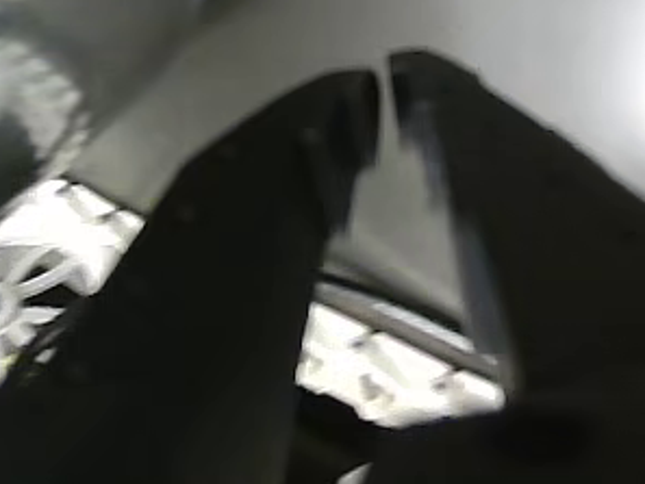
Compared with the point at (335, 29), is the point at (639, 27) farther from the camera? Return JSON.
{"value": false}

Which object lies further away from the lens, the point at (387, 363) or the point at (352, 16)? Return JSON.
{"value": "point at (387, 363)"}

Distance from the point at (639, 27) to the point at (387, 363) (centimeters)? Return JSON.
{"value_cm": 12.7}

What is the distance between the camera and the point at (530, 3) (centimeters)? Return JSON.
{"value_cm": 14.9}

Find the distance between the point at (352, 16) and the point at (431, 29). [centimeters] Return JSON.
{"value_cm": 1.8}

distance from camera to the point at (431, 29) (centimeters)? Return JSON.
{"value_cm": 16.8}

